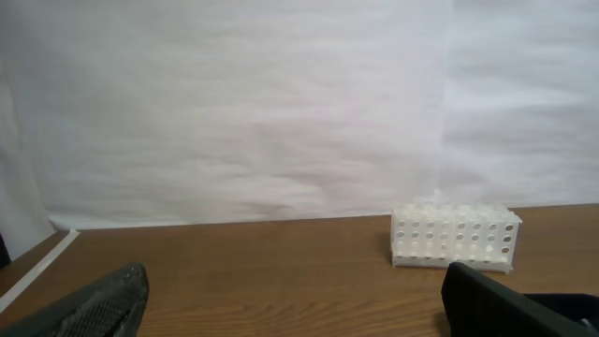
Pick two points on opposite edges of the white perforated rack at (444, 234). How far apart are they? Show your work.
Actual span ≈ 19.2 cm
Edge pixels: (392, 231), (515, 239)
Apparent span = √((515 - 392)² + (239 - 231)²) = 123 px
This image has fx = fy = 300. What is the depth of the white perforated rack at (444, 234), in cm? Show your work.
Distance = focal length × actual span / apparent span = 300 × 19.2 / 123 = 46.8 cm
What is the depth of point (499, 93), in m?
0.601
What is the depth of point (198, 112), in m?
0.630
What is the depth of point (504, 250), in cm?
50.0
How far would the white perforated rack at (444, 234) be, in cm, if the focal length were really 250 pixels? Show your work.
Distance = focal length × actual span / apparent span = 250 × 19.2 / 123 = 39.0 cm
